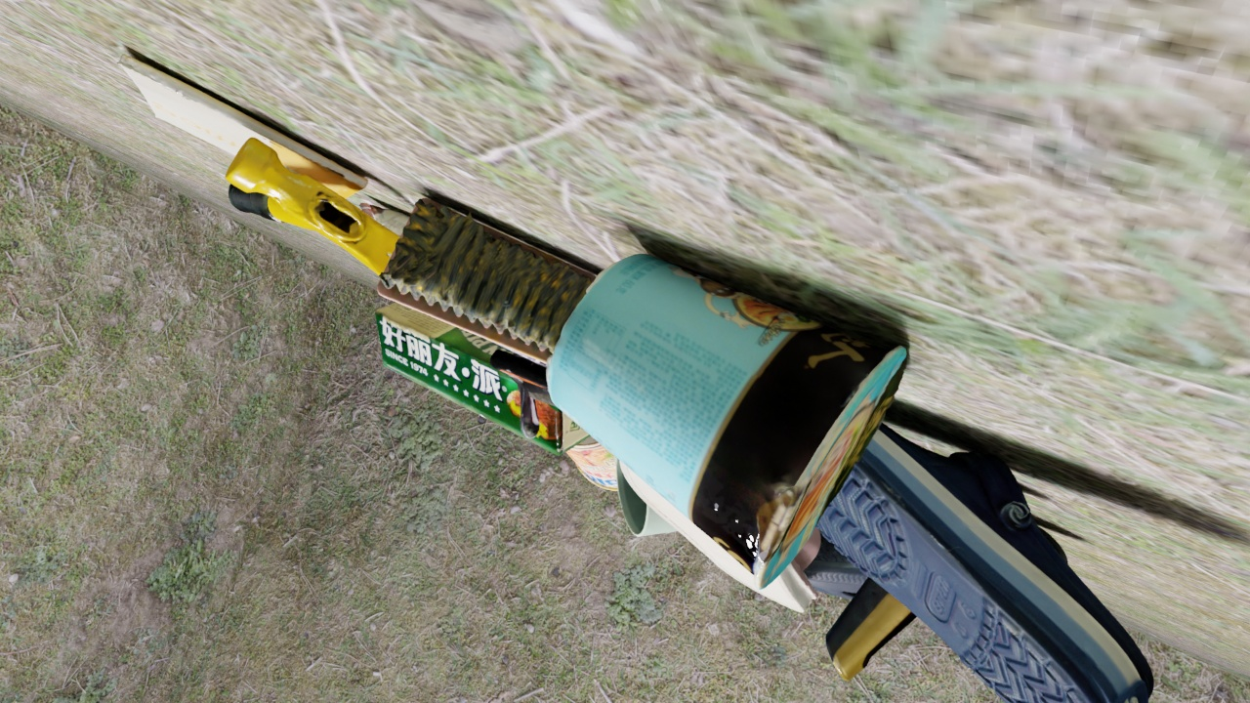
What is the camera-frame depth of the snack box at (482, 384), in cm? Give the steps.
Opposite edges: (376, 326), (586, 434)
Actual span parallel to the image plane ≈ 21.2 cm
Span in pixels = √((586 − 376)² + (434 − 326)²) = 236 px
Focal length ≈ 900 px
Distance from the camera = focal length × actual span ÷ span in pixels = 900 × 21.2 ÷ 236 = 80.8 cm
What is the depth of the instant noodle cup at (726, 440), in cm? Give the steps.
Opposite edges: (574, 306), (849, 474)
Actual span parallel to the image plane ≈ 13.4 cm
Span in pixels = √((849 − 574)² + (474 − 306)²) = 322 px
Distance from the camera = focal length × actual span ÷ span in pixels = 900 × 13.4 ÷ 322 = 37.5 cm
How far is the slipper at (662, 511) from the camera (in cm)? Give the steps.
Opposite edges: (617, 477), (818, 549)
Actual span parallel to the image plane ≈ 14.7 cm
Span in pixels = √((818 − 617)² + (549 − 477)²) = 214 px
Distance from the camera = focal length × actual span ÷ span in pixels = 900 × 14.7 ÷ 214 = 61.8 cm
